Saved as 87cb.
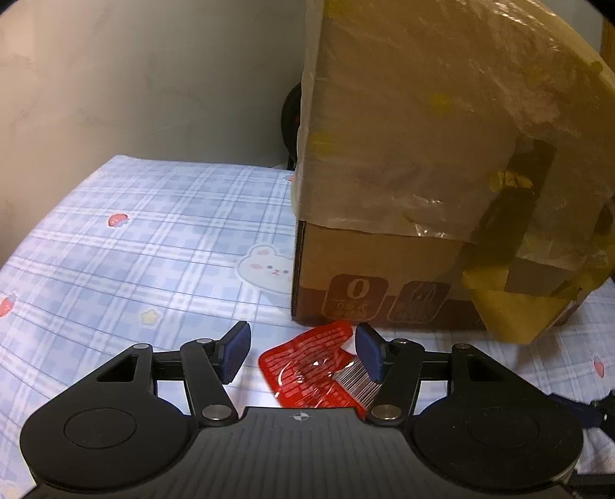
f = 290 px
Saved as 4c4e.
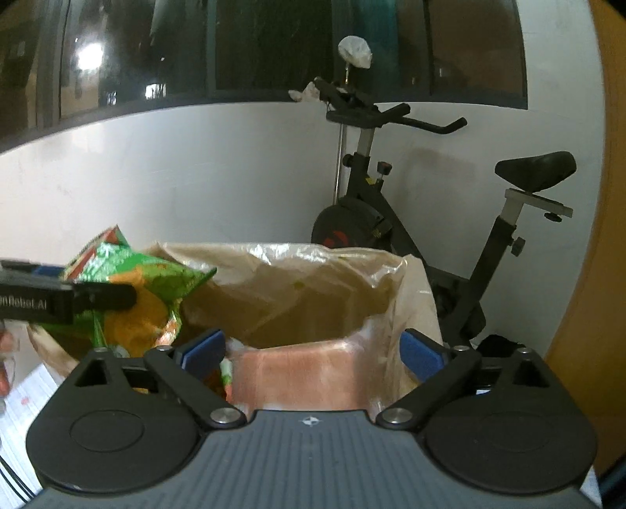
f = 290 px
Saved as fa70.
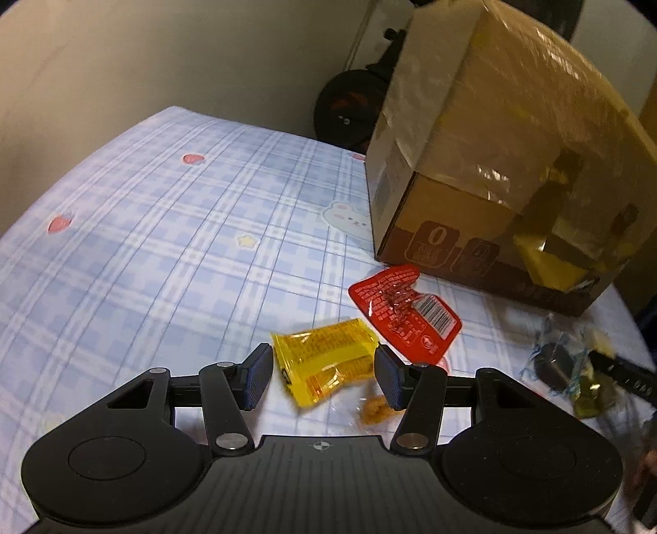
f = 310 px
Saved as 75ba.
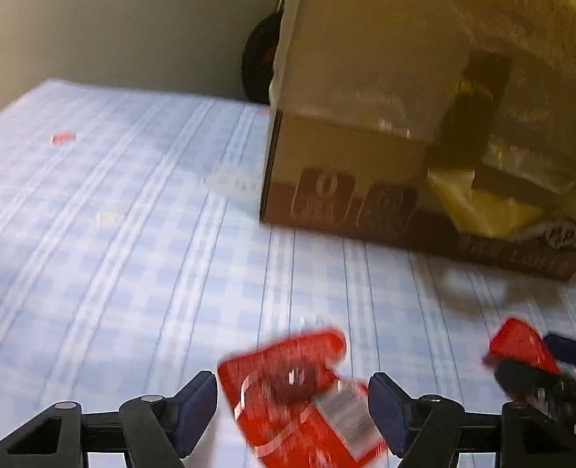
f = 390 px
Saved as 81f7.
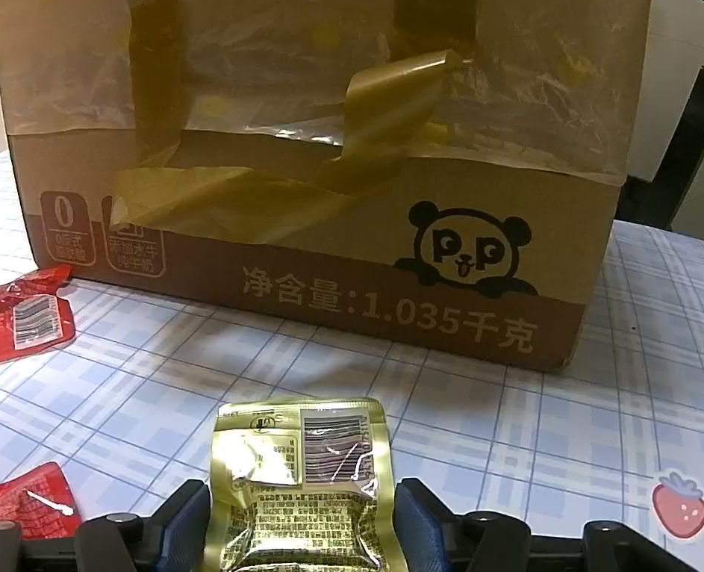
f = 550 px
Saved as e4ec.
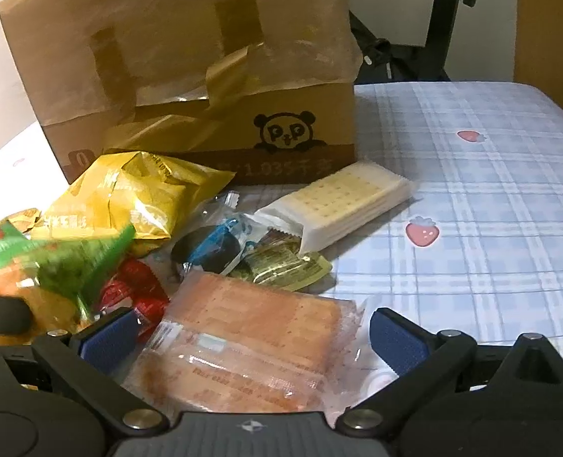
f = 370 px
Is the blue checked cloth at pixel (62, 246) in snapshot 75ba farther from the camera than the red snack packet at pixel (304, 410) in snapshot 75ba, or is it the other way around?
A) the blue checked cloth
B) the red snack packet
A
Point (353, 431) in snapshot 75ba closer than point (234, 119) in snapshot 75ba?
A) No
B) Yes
B
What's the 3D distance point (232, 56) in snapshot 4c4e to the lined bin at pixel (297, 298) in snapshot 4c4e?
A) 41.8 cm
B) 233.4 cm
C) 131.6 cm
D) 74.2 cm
C
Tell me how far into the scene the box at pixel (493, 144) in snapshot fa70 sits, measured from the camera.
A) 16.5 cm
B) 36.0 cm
A
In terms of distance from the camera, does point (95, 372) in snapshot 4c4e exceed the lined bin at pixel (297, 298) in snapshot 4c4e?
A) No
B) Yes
A
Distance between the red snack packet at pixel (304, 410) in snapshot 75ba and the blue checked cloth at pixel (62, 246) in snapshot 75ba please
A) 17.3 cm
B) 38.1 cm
A
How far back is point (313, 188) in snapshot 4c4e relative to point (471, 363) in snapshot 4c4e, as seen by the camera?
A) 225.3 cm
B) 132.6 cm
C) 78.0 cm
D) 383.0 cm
B
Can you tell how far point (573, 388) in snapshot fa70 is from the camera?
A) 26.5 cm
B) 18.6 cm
B
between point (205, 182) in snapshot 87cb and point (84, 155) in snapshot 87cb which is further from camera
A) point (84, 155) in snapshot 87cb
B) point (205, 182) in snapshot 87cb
A
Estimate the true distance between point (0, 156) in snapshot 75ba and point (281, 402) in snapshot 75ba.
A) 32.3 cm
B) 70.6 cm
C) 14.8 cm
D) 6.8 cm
A
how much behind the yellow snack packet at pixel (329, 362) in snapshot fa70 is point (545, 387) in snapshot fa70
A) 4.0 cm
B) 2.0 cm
A
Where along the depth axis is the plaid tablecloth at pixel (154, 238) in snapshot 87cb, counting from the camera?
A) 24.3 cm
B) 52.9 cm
A
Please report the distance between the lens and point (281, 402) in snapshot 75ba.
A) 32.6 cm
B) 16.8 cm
B
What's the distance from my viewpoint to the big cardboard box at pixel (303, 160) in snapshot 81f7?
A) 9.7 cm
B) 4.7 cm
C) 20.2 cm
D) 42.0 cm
C
